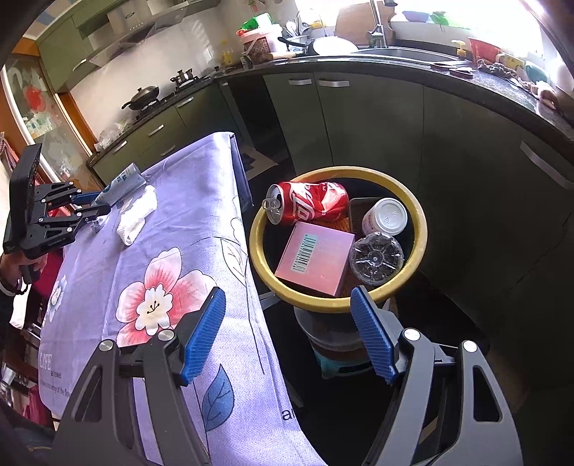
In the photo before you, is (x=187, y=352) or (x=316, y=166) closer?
(x=187, y=352)

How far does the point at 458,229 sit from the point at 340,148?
1.662ft

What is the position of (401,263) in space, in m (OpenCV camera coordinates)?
(0.126, 0.029, 0.217)

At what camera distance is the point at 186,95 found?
4.525 feet

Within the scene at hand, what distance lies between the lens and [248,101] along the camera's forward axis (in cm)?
120.2

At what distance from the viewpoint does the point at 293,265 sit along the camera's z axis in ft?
0.85

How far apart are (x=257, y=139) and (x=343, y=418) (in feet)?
5.63

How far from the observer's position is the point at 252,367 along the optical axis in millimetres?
167

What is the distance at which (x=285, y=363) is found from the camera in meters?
0.75

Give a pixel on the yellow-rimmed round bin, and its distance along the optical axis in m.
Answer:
[418,219], 0.236 m

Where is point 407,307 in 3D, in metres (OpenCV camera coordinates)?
(0.473, 0.274, 0.734)

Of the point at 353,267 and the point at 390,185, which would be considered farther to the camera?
the point at 390,185

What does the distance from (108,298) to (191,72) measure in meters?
2.07

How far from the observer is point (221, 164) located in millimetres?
360

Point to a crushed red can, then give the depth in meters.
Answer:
(309,206), 0.280 meters

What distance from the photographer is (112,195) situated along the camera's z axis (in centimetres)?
22.2

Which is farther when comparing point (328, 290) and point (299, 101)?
point (299, 101)

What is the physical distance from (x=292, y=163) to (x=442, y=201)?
0.97 metres

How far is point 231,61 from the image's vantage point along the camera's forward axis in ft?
5.23
